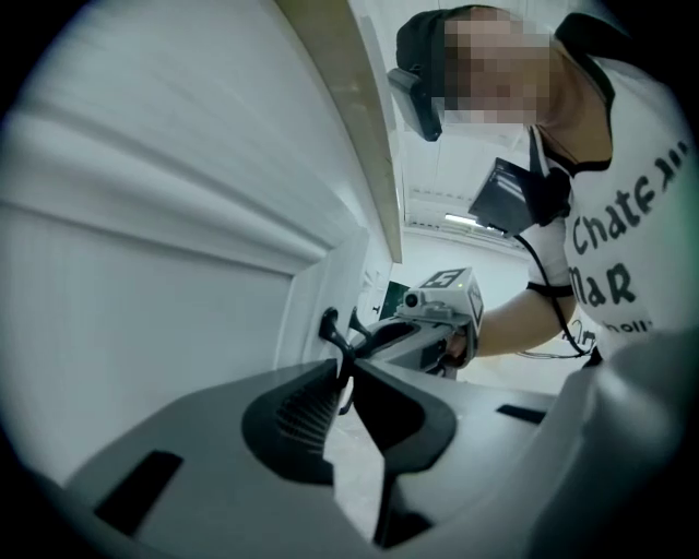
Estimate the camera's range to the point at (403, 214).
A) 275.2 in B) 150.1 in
B
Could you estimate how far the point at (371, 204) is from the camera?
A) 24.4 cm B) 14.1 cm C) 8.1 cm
A
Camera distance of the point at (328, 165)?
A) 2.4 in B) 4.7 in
B
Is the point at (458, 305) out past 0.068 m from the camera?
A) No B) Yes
B
